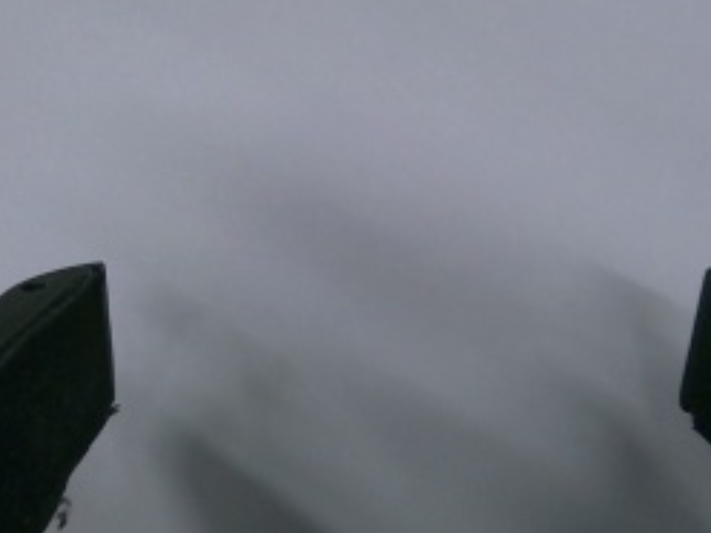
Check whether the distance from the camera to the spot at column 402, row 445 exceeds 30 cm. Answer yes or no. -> no
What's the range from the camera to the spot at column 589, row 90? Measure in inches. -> 6.1 in
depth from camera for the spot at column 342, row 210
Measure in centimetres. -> 15.3 cm
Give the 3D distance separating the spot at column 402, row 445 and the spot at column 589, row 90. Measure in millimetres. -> 97 mm
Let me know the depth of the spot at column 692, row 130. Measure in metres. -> 0.151 m
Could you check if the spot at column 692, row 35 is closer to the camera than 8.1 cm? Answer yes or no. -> no
